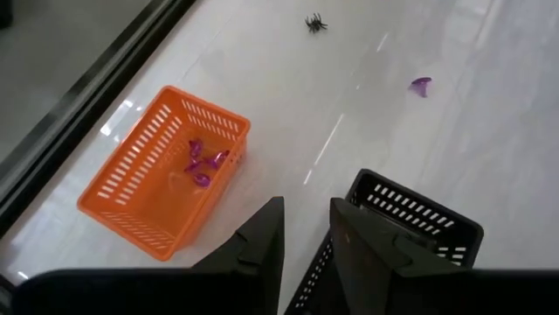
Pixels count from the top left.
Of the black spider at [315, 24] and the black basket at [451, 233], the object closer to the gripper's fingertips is the black basket.
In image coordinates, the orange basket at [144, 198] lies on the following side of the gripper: left.
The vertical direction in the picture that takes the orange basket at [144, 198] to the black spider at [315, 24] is up.
